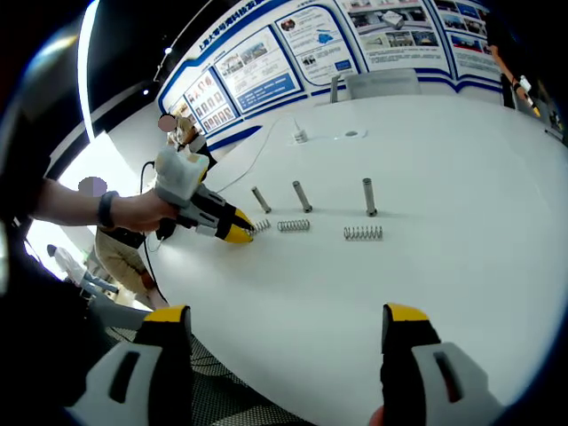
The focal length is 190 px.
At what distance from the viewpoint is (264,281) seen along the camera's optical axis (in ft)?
0.799

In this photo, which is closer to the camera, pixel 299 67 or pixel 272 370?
pixel 272 370

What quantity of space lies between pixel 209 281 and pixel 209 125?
148.39 inches

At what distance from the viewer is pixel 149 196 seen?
0.225 m

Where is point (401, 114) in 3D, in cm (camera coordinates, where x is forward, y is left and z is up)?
(47.7, -39.0, 36.0)

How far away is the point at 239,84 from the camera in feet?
7.182

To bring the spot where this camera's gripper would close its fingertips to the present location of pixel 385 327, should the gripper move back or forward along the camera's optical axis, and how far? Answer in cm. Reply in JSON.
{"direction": "back", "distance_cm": 4.1}

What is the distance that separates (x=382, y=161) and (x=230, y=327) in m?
0.390

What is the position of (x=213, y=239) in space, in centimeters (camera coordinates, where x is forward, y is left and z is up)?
(37.7, 15.8, -4.1)

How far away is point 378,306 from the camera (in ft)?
0.523

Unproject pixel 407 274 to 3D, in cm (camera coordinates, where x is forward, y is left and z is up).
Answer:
(16.7, -13.1, -6.0)

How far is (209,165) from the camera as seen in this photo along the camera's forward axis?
237.5 centimetres

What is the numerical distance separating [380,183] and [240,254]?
0.883 feet

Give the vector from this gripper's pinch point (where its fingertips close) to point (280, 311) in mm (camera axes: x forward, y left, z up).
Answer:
(78, 13, -46)

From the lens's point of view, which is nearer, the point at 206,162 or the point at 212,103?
the point at 206,162

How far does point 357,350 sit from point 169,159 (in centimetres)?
29.8

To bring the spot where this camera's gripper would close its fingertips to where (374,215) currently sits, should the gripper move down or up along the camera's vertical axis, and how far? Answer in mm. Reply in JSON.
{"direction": "up", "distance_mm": 69}

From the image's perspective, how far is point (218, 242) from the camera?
0.358 meters

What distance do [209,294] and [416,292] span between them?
0.286 metres

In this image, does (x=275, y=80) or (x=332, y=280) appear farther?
(x=275, y=80)

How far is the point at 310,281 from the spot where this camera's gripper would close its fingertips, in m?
0.095

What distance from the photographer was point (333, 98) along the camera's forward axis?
1.463 metres

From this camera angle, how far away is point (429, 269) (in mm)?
157

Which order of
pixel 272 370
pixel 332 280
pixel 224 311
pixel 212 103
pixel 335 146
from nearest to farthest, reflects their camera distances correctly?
pixel 272 370, pixel 332 280, pixel 224 311, pixel 335 146, pixel 212 103

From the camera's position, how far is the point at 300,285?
21.9 centimetres

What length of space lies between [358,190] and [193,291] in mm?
340

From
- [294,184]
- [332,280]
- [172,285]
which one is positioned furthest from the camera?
[172,285]
